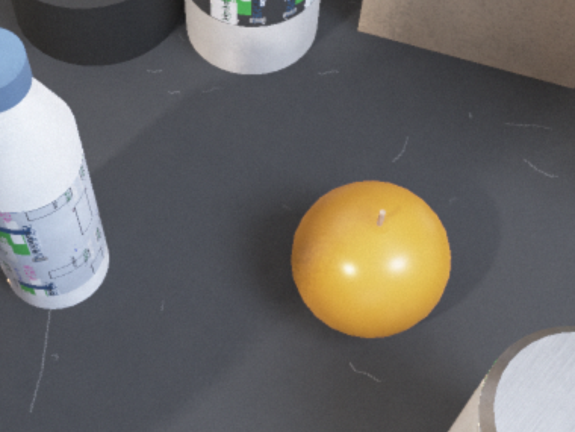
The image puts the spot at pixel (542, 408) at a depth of 32.9 cm.
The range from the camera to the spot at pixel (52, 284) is 43.2 cm.
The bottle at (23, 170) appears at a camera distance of 35.5 cm.
